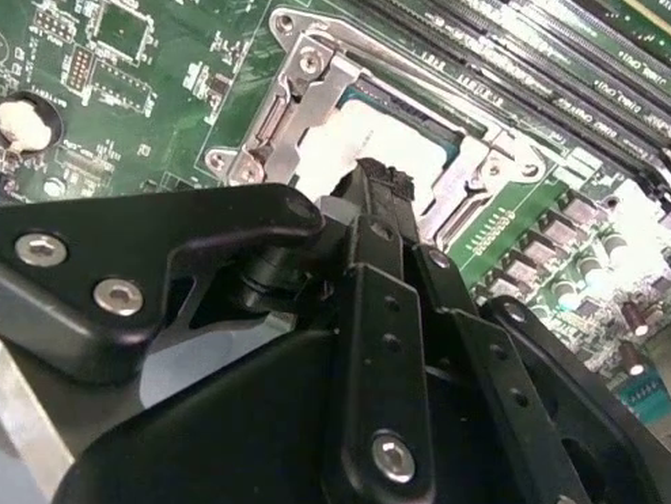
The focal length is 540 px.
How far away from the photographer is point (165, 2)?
162 millimetres

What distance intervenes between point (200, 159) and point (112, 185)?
0.040 meters

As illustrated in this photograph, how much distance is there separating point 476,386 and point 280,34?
0.402 feet

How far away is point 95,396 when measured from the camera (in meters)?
0.069

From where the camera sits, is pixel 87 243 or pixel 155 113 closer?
pixel 87 243

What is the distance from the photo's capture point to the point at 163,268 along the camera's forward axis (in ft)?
0.257

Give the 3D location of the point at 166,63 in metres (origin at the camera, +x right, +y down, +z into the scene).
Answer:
(-0.056, -0.062, 0.174)

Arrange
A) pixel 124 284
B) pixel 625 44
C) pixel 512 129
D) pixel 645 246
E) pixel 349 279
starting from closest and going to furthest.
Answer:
pixel 124 284 → pixel 349 279 → pixel 625 44 → pixel 512 129 → pixel 645 246

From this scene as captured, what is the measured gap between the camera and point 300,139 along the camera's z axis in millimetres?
177

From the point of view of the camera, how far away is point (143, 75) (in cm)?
17.8

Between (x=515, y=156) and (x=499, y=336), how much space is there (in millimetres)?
96

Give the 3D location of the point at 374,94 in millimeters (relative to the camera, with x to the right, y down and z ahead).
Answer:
(12, -49, 167)

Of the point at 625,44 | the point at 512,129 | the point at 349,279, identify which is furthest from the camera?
the point at 512,129

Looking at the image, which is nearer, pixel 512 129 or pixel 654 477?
pixel 654 477

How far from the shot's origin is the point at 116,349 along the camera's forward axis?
6.7 cm

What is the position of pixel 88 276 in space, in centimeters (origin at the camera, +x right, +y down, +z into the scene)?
(-3.2, 0.3, 7.1)

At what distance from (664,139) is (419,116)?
0.077 meters

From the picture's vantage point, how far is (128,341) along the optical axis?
67 millimetres

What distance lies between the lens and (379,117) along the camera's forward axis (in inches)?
6.64

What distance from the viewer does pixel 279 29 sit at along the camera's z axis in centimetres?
16.2

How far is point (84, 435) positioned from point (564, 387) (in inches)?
3.24

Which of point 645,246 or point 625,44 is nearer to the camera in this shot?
point 625,44

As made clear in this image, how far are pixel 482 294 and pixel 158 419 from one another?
6.46 inches
